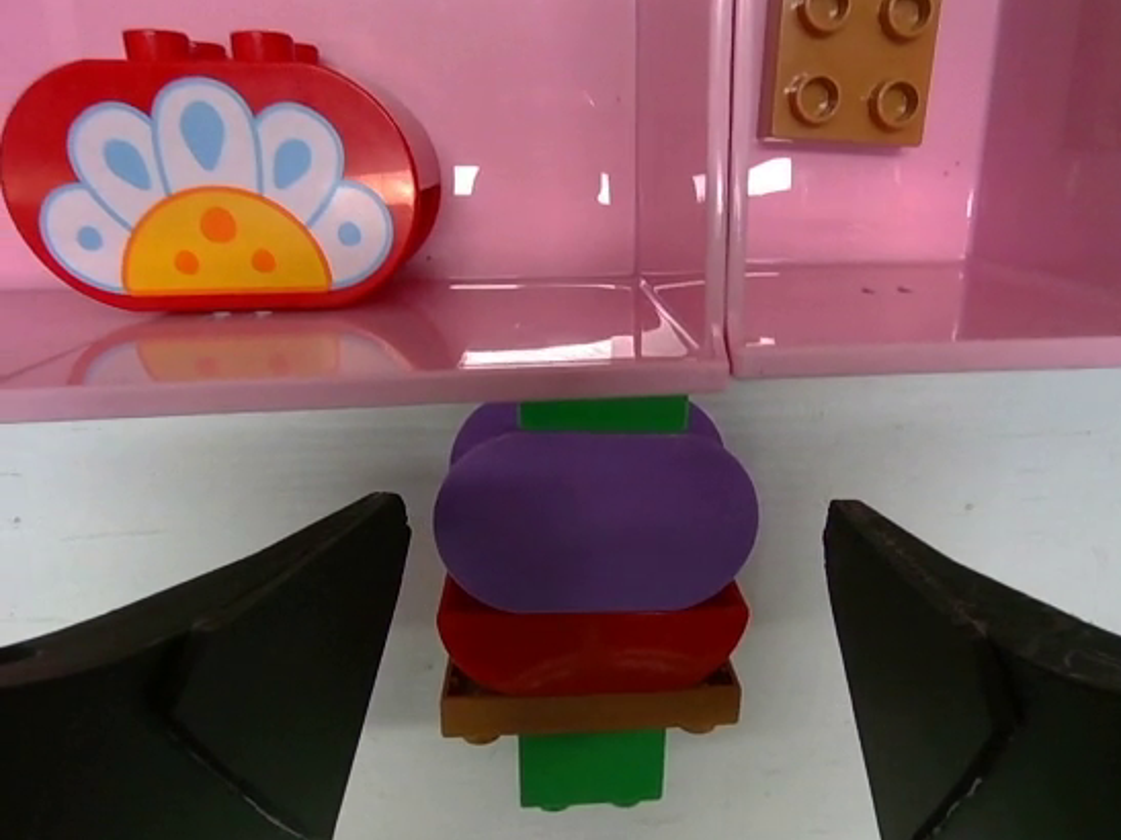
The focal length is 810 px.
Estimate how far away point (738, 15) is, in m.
0.10
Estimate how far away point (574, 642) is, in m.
0.16
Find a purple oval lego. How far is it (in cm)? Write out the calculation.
Position in the image: (558, 521)
Edge pixels: (435, 522), (757, 522)
Size in the image = 757 - 435 = 322 px
Actual size: about 6.2 cm
Depth = focal length * actual size / size in the image = 810 * 6.2 / 322 = 15.6 cm
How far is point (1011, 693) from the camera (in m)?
0.07
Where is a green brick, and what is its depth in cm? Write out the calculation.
Position in the image: (599, 767)
Edge pixels: (521, 774), (663, 767)
Size in the image = sqrt((663 - 521)^2 + (774 - 767)^2) = 142 px
Actual size: about 3.1 cm
Depth = focal length * actual size / size in the image = 810 * 3.1 / 142 = 17.7 cm
